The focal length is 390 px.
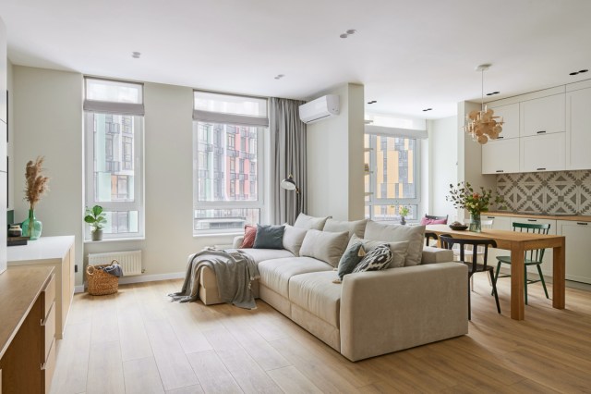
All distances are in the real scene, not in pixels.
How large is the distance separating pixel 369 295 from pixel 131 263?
11.4 feet

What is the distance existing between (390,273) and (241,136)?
3688 mm

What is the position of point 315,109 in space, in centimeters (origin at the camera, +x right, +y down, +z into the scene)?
(28, -124, 554)

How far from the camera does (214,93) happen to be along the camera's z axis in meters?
5.68

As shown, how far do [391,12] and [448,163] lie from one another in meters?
4.81

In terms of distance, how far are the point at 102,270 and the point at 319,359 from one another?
3038 mm

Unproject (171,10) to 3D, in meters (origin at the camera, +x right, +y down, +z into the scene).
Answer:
(-0.99, -1.49, 3.13)

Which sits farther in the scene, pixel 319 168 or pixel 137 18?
pixel 319 168

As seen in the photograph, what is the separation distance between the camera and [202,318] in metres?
3.75

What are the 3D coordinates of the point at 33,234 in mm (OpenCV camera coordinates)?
(-2703, 386, 4035)

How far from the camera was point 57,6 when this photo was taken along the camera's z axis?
3062 millimetres

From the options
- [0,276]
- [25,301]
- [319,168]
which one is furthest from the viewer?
[319,168]

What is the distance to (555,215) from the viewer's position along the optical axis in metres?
5.26

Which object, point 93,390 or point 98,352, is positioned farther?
point 98,352

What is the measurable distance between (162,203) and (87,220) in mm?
923

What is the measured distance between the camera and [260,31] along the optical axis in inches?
140

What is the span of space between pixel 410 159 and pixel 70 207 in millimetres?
5901

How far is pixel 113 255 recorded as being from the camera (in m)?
4.93

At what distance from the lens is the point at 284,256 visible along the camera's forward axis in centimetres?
458

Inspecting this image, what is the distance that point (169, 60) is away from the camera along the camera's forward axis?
14.1 ft

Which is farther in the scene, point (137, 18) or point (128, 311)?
point (128, 311)

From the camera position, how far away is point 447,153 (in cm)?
741

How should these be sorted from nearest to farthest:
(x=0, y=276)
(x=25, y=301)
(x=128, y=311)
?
(x=25, y=301) → (x=0, y=276) → (x=128, y=311)
